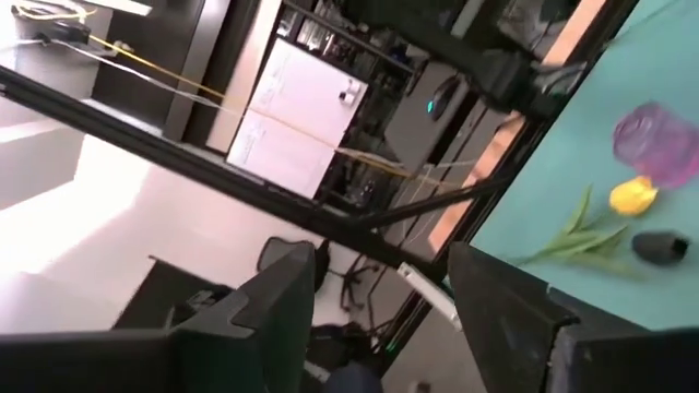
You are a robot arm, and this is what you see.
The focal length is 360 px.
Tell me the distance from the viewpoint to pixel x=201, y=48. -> 3.35m
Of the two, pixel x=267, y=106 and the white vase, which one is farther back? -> Not in view
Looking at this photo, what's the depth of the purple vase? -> 0.35m
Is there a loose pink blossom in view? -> No
